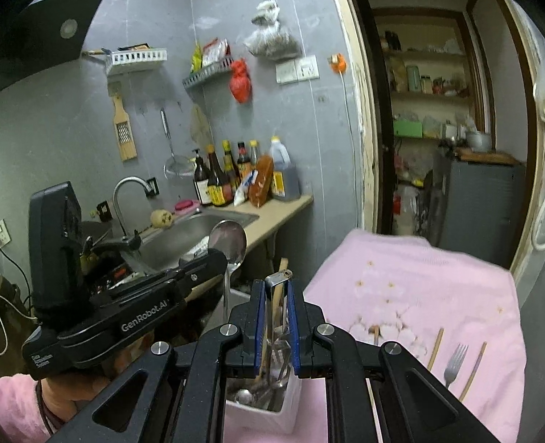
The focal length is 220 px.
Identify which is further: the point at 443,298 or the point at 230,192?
the point at 230,192

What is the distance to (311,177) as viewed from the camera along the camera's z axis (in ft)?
2.85

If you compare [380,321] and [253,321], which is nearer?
[253,321]

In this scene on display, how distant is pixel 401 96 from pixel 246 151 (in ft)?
5.13

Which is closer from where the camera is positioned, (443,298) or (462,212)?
(443,298)

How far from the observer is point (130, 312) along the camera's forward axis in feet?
0.28

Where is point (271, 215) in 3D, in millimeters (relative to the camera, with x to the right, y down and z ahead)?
(-4, -22, 786)

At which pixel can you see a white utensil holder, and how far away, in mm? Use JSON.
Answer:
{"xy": [264, 417], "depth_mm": 131}

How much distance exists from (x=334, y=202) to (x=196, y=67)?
33.96 inches

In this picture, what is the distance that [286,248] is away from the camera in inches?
43.32

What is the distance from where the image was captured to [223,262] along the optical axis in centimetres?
18.5

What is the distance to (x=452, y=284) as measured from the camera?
339 mm

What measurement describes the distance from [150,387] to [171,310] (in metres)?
0.07

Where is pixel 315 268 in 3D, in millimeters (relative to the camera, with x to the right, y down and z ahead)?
(207, 227, 1050)

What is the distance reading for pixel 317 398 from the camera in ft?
0.75

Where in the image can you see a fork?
(454,362)

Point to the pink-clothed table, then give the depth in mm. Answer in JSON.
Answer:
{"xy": [434, 275], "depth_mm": 373}

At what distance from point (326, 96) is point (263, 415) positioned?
0.84 meters

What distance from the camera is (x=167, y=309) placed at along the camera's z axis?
10.5 centimetres

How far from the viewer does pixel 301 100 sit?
742 millimetres
